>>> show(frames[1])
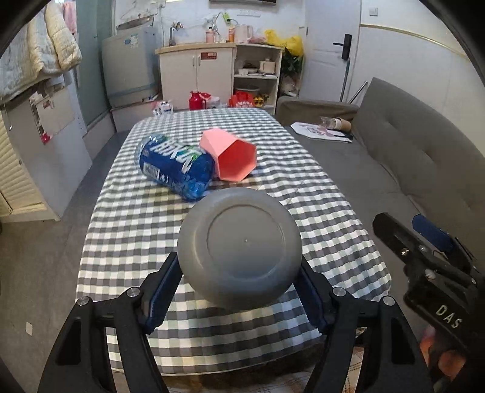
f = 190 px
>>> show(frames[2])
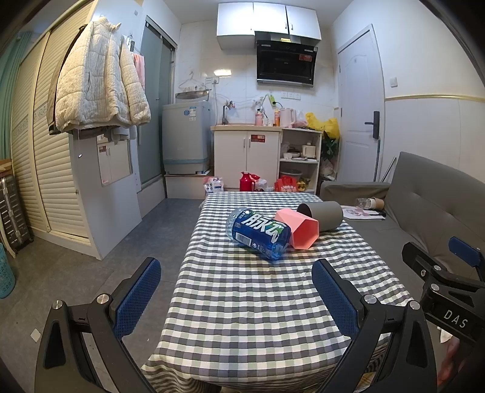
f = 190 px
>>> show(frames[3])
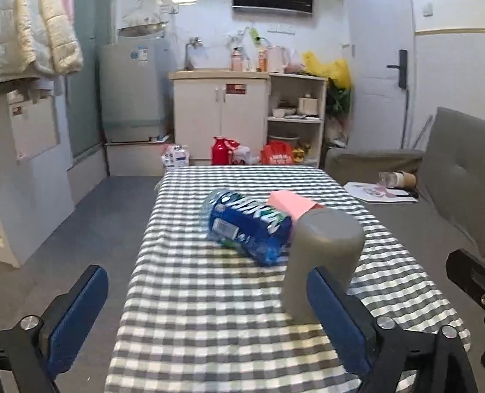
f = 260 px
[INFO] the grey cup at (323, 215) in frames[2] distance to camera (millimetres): 376
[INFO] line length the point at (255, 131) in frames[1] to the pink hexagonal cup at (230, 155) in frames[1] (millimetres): 194
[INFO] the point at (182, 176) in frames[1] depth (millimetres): 206
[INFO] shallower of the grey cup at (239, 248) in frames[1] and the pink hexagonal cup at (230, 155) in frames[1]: grey cup
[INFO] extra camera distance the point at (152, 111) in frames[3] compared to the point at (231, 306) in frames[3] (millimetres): 1513
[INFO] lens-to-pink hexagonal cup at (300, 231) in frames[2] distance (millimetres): 333
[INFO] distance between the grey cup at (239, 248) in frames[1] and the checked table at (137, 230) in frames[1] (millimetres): 180
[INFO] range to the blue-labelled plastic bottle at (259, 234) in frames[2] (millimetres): 306
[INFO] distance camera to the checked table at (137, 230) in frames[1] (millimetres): 212
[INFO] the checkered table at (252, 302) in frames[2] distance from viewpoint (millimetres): 235
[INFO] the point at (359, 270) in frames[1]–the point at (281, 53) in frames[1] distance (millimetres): 2067
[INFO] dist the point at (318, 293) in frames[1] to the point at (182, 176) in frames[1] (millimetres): 182
